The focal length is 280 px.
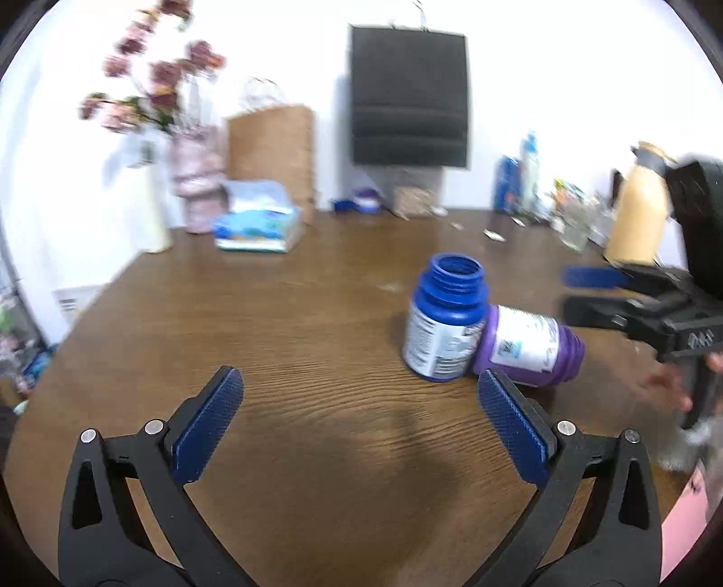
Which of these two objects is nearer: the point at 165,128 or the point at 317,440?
the point at 317,440

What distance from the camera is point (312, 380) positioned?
0.25 m

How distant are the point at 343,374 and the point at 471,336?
12.2 centimetres

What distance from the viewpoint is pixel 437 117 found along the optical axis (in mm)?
474

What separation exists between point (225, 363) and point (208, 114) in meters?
0.59

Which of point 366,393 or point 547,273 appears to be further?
point 547,273

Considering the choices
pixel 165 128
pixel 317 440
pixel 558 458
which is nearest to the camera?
pixel 558 458

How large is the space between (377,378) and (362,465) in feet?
0.29

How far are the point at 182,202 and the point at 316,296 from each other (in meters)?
0.50

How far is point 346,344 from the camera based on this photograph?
0.948 feet

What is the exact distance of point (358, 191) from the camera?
0.65 m

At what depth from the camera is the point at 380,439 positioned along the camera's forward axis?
198 mm

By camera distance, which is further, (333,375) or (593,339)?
(593,339)

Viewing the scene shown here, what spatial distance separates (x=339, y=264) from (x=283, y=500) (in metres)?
0.34

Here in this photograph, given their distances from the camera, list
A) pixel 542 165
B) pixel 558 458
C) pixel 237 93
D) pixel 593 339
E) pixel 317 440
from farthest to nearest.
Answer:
pixel 542 165 > pixel 237 93 > pixel 593 339 > pixel 317 440 > pixel 558 458

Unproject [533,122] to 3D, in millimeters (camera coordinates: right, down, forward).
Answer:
(512, -496, 600)

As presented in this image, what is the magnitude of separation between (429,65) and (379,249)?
400mm

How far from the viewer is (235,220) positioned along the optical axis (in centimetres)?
44.7

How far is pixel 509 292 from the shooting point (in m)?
0.37

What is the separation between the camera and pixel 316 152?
59.8cm

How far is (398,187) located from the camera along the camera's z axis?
1.922 ft

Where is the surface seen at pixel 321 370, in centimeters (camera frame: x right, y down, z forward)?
(-3.8, 7.7, 25.8)

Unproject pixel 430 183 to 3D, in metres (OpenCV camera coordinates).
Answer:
(0.158, -0.240, 0.588)
